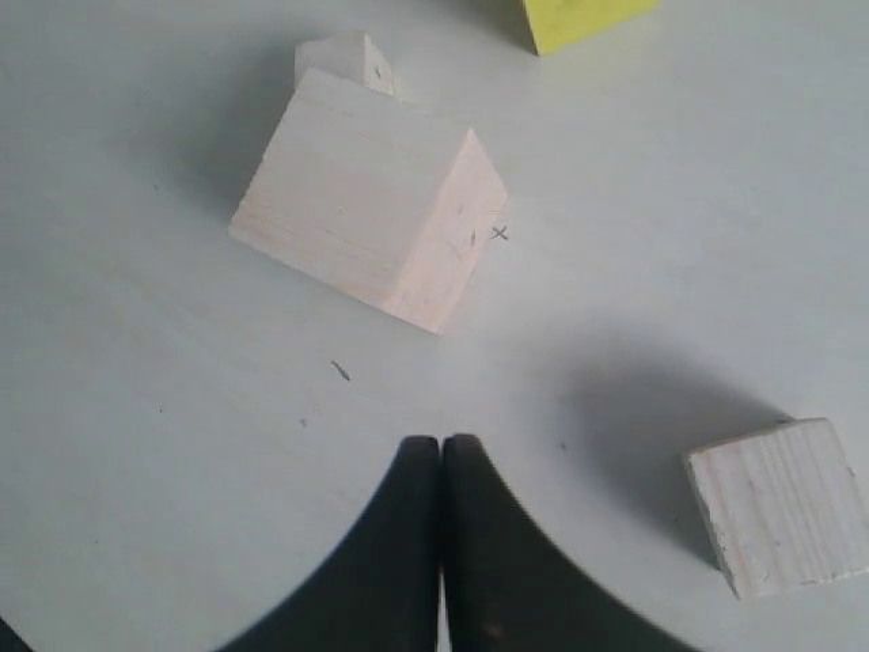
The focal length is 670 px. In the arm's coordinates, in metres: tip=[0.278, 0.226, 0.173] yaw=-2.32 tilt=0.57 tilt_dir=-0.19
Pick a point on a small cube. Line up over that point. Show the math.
Small cube: pixel (777, 489)
Going straight down, the gripper lands at: (565, 425)
Offset right in the picture ≈ 0.077 m
Offset up in the picture ≈ -0.016 m
Picture right, in the arm's axes = (cos(yaw), sin(yaw)) = (cos(-2.32), sin(-2.32)) = (-0.681, -0.732)
Picture up, in the arm's axes = (-sin(yaw), cos(yaw)) = (0.732, -0.681)
Move = offset right × picture right + offset up × picture up = 0.077 × (-0.681, -0.732) + (-0.016) × (0.732, -0.681) = (-0.064, -0.045) m
Target = tip + move = (0.278, 0.226) + (-0.064, -0.045) = (0.214, 0.181) m
Length of the move = √((-0.064)² + (-0.045)²) = 0.078 m
Lined up before the move (within 0.02 m)? 0.078 ≥ 0.02, so no
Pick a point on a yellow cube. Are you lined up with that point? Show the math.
Yellow cube: pixel (560, 21)
Going straight down, the gripper lands at: (565, 425)
Offset right in the picture ≈ 0.001 m
Offset up in the picture ≈ 0.187 m
Picture right, in the arm's axes = (cos(yaw), sin(yaw)) = (cos(-2.32), sin(-2.32)) = (-0.681, -0.732)
Picture up, in the arm's axes = (-sin(yaw), cos(yaw)) = (0.732, -0.681)
Move = offset right × picture right + offset up × picture up = 0.001 × (-0.681, -0.732) + 0.187 × (0.732, -0.681) = (0.136, -0.128) m
Target = tip + move = (0.278, 0.226) + (0.136, -0.128) = (0.414, 0.098) m
Length of the move = √(0.136² + (-0.128)²) = 0.187 m
Lined up (within 0.02 m)? 0.187 ≥ 0.02, so no
